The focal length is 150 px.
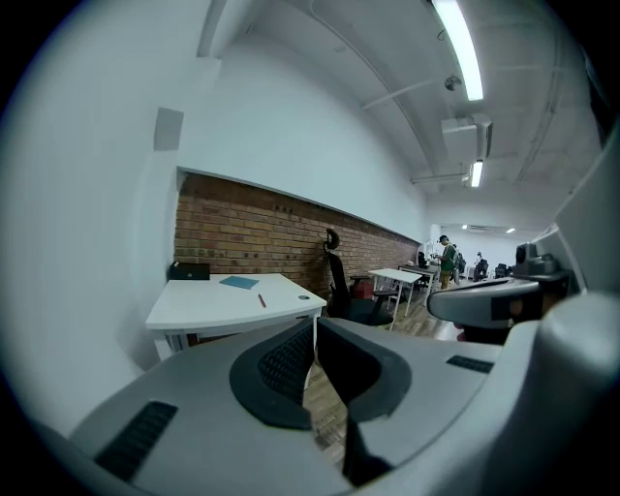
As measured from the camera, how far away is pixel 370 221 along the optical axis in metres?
1.84

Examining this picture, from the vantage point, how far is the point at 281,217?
3.975 feet

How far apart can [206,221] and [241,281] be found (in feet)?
1.56

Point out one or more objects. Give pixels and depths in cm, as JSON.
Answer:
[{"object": "desk", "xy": [218, 306], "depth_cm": 53.8}]

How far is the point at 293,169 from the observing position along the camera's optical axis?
106.6 cm

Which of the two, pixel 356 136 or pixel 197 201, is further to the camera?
pixel 356 136

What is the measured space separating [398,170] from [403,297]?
2.56m

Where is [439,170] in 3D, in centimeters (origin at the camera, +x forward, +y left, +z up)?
(279.0, -324.7, 195.9)

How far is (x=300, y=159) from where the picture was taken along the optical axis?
3.593ft

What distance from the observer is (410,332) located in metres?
1.60

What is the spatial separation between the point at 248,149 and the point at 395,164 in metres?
2.61

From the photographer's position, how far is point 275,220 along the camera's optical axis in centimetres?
118.4

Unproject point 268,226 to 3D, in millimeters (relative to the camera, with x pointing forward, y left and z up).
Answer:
(1150, 349, 173)

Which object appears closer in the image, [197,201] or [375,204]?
[197,201]

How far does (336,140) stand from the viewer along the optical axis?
1319 mm

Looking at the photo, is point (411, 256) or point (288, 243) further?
point (411, 256)

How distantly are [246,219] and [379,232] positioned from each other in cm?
202.5

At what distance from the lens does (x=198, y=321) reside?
41.1 centimetres
